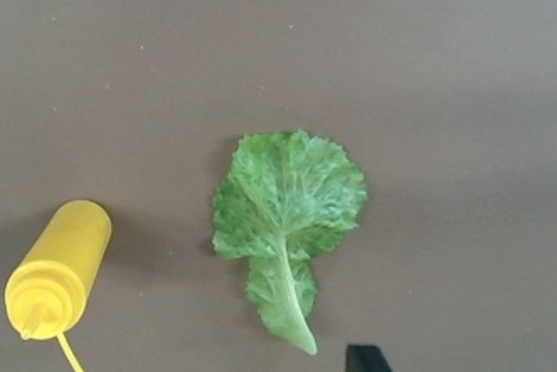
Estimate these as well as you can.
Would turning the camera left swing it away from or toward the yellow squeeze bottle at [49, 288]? toward
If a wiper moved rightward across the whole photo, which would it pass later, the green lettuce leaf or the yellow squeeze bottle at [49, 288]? the green lettuce leaf
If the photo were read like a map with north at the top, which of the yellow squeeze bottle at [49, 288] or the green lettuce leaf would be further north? the green lettuce leaf
